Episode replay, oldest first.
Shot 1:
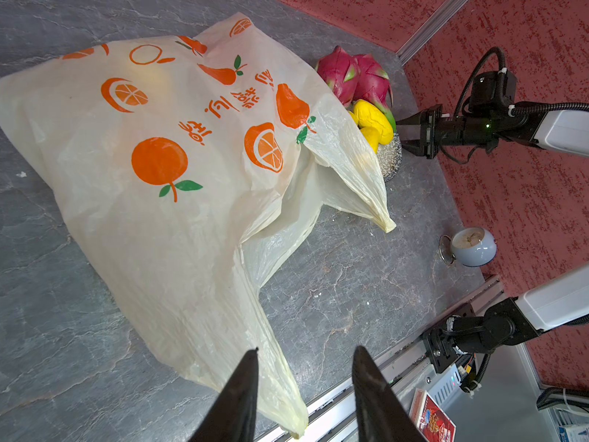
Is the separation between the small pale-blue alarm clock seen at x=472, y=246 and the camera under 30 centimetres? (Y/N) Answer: N
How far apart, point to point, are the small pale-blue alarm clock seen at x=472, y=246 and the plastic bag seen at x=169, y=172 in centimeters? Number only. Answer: 60.1
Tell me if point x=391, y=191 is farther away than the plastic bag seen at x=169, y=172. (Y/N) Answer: Y
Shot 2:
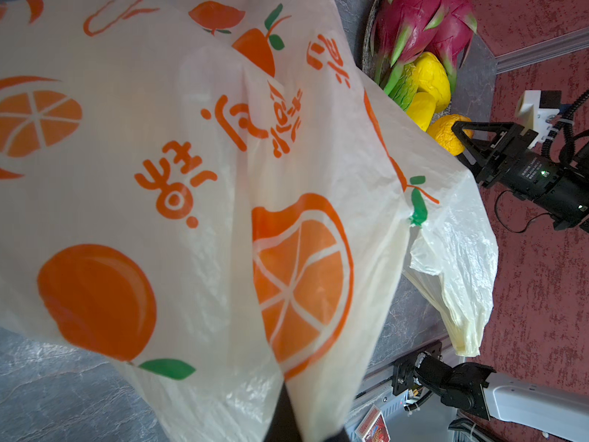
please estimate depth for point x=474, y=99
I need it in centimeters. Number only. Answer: 60.3
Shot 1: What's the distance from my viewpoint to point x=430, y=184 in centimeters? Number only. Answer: 65.6
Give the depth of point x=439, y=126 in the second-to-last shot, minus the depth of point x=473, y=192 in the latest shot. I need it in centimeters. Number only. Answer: 35.0
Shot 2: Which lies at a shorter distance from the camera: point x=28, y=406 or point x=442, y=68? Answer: point x=28, y=406
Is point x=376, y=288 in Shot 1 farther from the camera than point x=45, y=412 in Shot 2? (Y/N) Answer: Y
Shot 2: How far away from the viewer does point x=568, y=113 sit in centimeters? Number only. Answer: 33.2
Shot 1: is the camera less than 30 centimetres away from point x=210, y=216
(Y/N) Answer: Y
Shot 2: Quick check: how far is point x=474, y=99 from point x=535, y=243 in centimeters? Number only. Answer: 39.7
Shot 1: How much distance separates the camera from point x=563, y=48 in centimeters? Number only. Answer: 53.7
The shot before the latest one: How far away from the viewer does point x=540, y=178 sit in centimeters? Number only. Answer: 59.2
